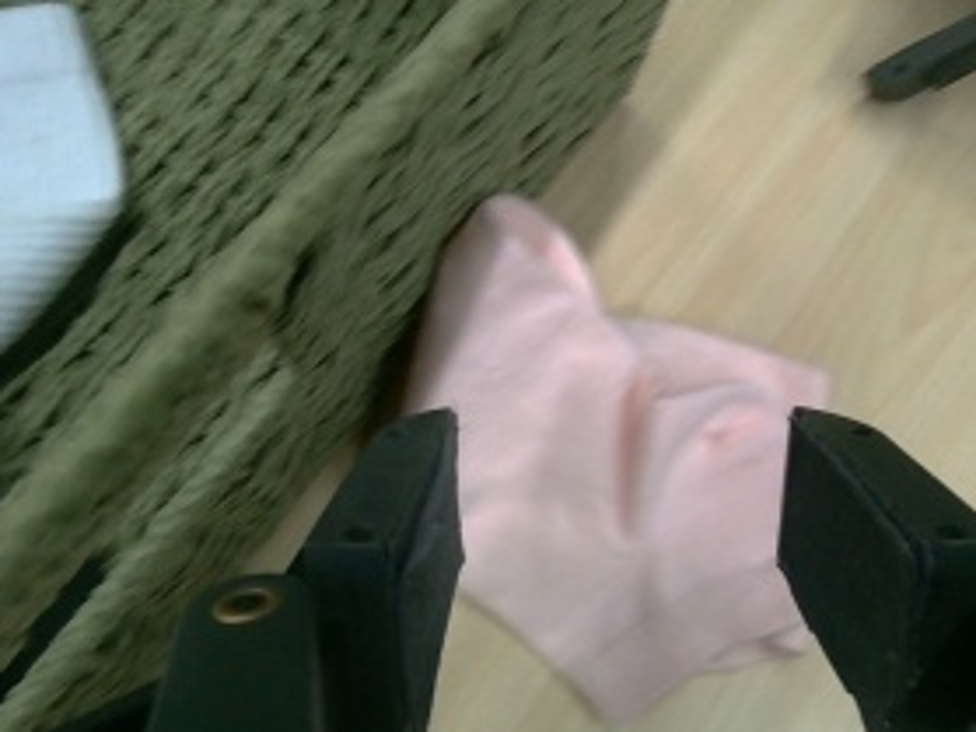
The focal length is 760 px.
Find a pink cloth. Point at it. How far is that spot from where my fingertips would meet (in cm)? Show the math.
Where the fingertips would meet: at (614, 471), depth ≈ 11.4 cm
Pink cloth: at (624, 411), depth ≈ 19.8 cm
Forward = object depth − fingertip depth = 19.8 − 11.4 = 8.4 cm
Right of the fingertips ≈ 1.0 cm
Down from the fingertips ≈ -1.0 cm
Total distance = √(forward² + right² + down²) = √(8.4² + 1.0² + (-1.0)²) = 8.5 cm
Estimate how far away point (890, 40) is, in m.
0.282
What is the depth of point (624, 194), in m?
0.244
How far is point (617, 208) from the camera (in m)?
0.243
